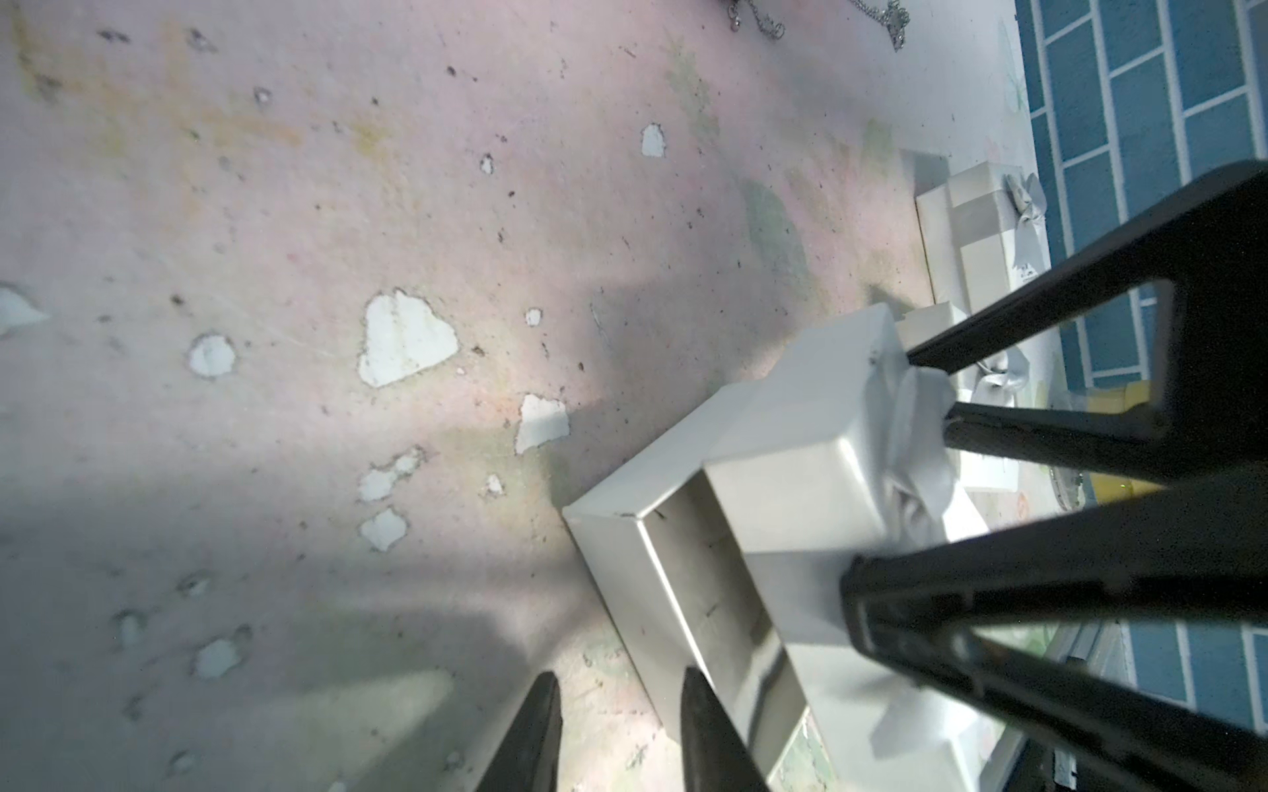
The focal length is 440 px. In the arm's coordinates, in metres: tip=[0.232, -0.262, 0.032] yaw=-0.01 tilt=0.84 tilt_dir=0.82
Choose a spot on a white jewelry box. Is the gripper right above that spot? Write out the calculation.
White jewelry box: pixel (619, 548)
Where the gripper would land: (576, 651)
Offset right in the image ~ 0.000 m
Offset up in the image ~ 0.025 m
Image right, in the arm's axes = (cos(yaw), sin(yaw)) = (cos(-0.01), sin(-0.01)) = (1.000, -0.010)
Image up, in the arm's axes = (-sin(yaw), cos(yaw)) = (0.010, 1.000)
Move = offset right * image right + offset up * image up = 0.000 * (1.000, -0.010) + 0.025 * (0.010, 1.000) = (0.000, 0.025) m
Goal = tip + move = (0.232, -0.262) + (0.000, 0.025) = (0.232, -0.237) m
Distance to move = sqrt(0.000**2 + 0.025**2) = 0.025 m
Lined up (within 0.02 m)? 0.025 >= 0.02, so no
